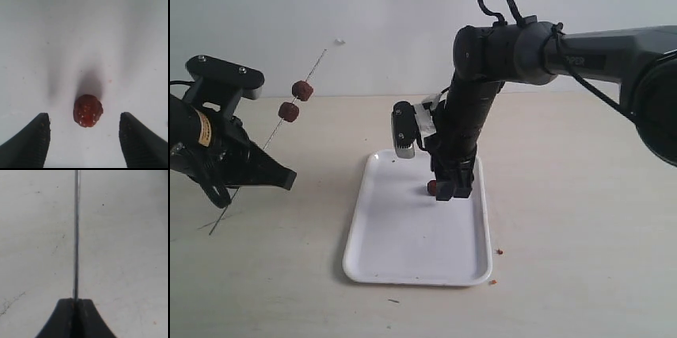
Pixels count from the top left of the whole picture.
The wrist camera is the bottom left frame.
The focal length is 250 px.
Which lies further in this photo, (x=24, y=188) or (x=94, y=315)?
(x=24, y=188)

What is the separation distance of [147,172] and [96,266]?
4.38 inches

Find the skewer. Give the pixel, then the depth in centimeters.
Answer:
[75,221], 25.7 centimeters

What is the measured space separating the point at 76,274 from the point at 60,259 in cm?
2.4

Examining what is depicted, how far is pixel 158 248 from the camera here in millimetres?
243

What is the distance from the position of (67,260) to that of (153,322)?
0.099 meters

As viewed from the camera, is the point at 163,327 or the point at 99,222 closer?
the point at 163,327

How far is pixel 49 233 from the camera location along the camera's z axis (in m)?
0.261

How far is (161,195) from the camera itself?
0.836 feet

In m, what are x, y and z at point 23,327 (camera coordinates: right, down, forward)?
(-0.059, 0.070, 0.242)

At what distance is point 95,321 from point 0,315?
0.589 feet

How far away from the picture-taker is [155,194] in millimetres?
256

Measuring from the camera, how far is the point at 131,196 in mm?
259

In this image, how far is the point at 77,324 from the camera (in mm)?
103

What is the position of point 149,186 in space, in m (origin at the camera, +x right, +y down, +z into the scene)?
(0.067, -0.069, 0.258)

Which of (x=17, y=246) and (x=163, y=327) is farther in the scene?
(x=17, y=246)

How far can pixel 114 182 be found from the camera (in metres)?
0.265

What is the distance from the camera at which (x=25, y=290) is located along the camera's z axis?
0.250 metres
